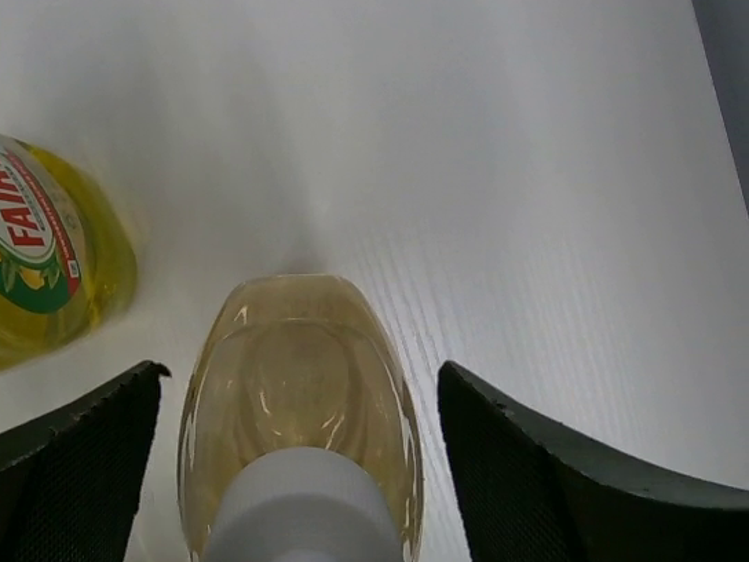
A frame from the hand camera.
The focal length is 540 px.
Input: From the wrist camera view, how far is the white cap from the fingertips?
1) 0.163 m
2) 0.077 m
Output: 2)
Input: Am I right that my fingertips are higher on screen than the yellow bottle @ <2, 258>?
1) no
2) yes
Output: 1)
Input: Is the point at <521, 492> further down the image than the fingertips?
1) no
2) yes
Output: 2)
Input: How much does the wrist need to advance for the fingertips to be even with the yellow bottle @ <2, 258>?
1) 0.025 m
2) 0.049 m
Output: 1)
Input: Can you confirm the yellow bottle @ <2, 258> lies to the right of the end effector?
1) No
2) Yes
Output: 1)
